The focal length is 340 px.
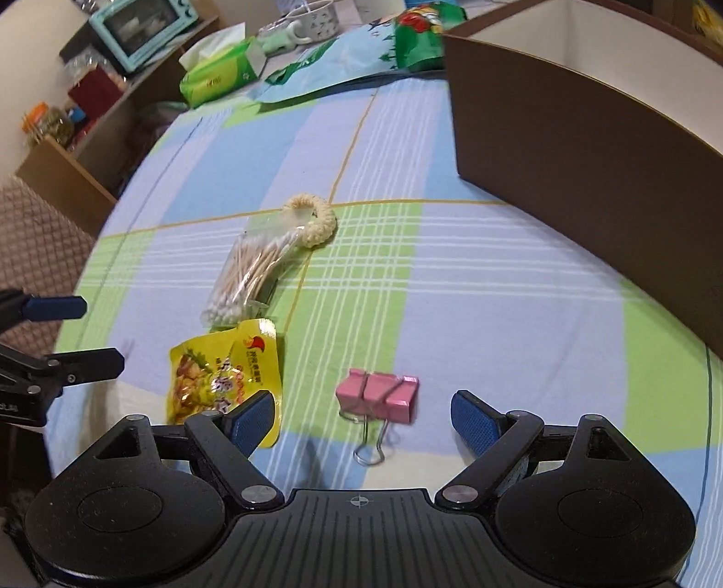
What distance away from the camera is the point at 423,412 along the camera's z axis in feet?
0.591

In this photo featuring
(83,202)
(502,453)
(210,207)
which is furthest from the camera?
(83,202)

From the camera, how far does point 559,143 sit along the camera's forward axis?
0.151m

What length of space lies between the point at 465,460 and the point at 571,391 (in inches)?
2.84

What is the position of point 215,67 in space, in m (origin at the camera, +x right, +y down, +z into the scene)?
(-0.235, -0.373, 0.434)

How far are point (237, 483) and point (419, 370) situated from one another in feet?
0.479

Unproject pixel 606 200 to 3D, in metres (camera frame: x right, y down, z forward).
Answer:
(0.138, -0.055, 0.153)

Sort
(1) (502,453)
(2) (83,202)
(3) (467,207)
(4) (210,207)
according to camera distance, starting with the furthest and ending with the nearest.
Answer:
(2) (83,202)
(4) (210,207)
(3) (467,207)
(1) (502,453)

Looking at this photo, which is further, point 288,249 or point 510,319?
point 288,249

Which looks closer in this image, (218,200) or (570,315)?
(570,315)

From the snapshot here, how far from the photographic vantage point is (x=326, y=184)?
284mm

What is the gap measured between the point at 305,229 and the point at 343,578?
233 mm

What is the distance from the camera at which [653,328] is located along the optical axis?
0.520 ft

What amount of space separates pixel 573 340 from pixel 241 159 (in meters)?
0.357

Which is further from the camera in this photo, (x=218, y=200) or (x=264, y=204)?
(x=218, y=200)

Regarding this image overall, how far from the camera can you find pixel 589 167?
0.147 meters

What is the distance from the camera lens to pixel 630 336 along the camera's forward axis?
16.2cm

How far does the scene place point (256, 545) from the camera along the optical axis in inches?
1.63

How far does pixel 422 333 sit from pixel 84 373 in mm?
203

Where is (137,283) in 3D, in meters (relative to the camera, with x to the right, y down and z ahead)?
(-0.236, -0.014, 0.306)

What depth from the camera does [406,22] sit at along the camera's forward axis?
0.293 meters

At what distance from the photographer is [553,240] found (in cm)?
20.5

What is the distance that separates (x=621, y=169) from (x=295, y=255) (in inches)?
8.83
